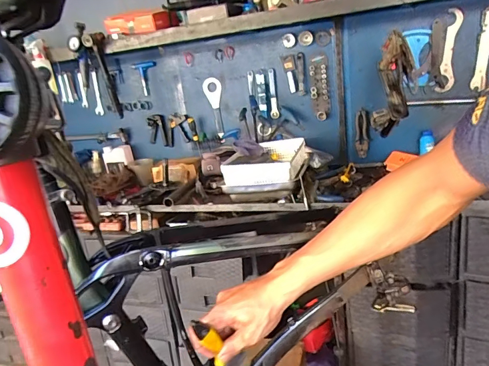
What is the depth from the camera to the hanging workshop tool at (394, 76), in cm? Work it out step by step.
Opposite edges: (399, 31), (385, 137)
Real span across the view: about 33.0 cm
Span in pixels = sqrt((399 - 385)^2 + (137 - 31)^2) = 107 px
Focal length: about 380 px
Distance from the camera = focal length * real span / span in pixels = 380 * 33.0 / 107 = 117.2 cm
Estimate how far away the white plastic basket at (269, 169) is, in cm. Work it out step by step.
Opposite edges: (220, 169), (308, 159)
Real span across the view: about 32.4 cm
Span in pixels = sqrt((308 - 220)^2 + (169 - 159)^2) = 89 px
Distance from the camera = focal length * real span / span in pixels = 380 * 32.4 / 89 = 138.3 cm
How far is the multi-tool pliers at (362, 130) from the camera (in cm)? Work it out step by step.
Opposite edges: (362, 108), (362, 158)
Real span across the view: about 19.3 cm
Span in pixels = 158 - 108 = 50 px
Distance from the camera = focal length * real span / span in pixels = 380 * 19.3 / 50 = 146.7 cm
